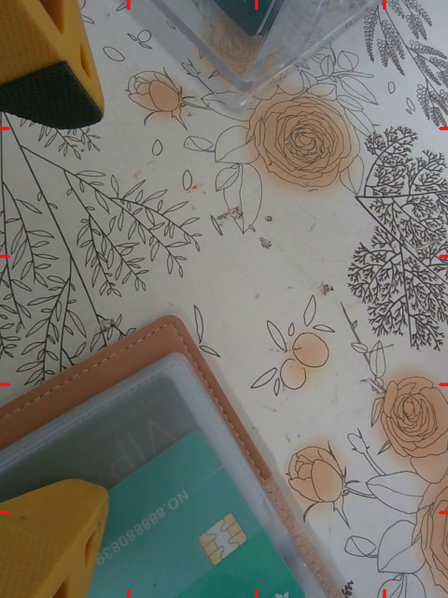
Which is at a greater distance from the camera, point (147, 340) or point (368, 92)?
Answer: Point (368, 92).
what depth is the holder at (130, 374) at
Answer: 11 centimetres.
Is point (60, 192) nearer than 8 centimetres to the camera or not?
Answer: No.
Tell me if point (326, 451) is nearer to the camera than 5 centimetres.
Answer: No.
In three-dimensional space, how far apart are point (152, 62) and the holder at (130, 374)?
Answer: 11 centimetres.
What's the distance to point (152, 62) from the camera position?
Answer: 13 centimetres.
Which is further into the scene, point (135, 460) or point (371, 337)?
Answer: Point (371, 337).
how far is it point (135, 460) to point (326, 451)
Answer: 6 centimetres.
